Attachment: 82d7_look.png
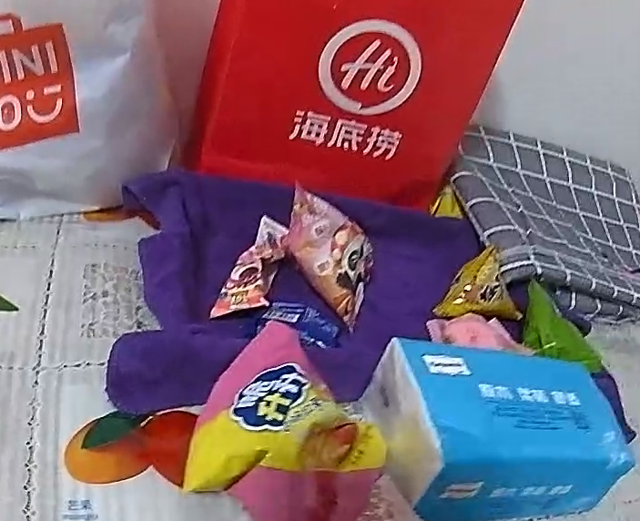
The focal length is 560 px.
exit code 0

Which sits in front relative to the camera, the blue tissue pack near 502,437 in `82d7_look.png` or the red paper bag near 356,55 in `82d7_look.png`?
The blue tissue pack.
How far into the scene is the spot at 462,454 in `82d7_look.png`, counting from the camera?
0.248 meters.
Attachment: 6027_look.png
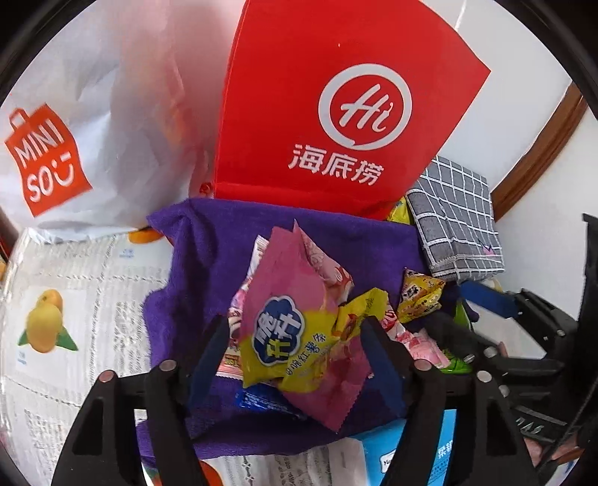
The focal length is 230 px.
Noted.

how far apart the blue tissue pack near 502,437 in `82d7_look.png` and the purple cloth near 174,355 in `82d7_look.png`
0.174 meters.
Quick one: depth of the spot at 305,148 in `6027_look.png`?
0.183 meters.
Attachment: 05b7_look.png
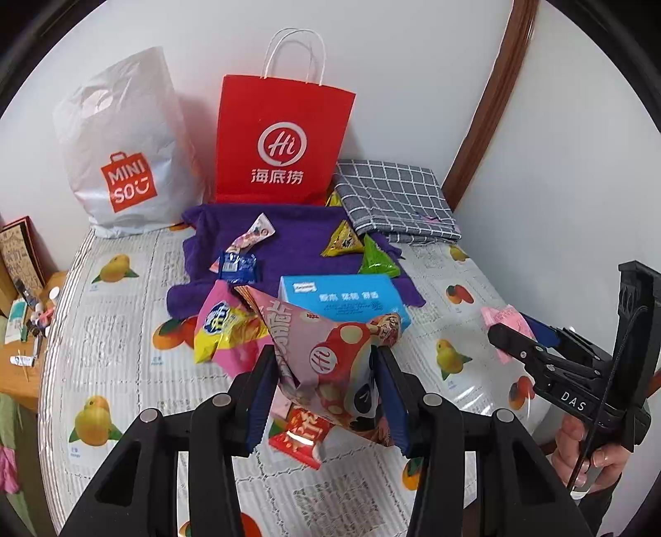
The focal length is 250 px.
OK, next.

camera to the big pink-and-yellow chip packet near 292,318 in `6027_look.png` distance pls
0.109 meters.
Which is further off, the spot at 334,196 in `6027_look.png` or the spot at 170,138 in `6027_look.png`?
The spot at 334,196 in `6027_look.png`.
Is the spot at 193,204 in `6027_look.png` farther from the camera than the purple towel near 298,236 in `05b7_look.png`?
No.
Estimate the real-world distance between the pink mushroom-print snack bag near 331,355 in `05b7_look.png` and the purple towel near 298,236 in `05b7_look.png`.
0.382 meters.
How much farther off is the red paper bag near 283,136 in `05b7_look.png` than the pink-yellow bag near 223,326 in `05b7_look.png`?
0.136 meters.
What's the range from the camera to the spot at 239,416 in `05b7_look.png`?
0.068 meters.
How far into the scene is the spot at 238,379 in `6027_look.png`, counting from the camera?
0.146 meters.
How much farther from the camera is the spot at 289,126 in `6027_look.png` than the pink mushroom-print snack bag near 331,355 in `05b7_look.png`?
0.061 meters.
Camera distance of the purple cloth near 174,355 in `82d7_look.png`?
0.280 meters.
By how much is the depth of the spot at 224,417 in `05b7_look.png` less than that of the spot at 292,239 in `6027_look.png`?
0.066 meters.
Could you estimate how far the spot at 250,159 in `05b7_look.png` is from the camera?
0.386 meters.
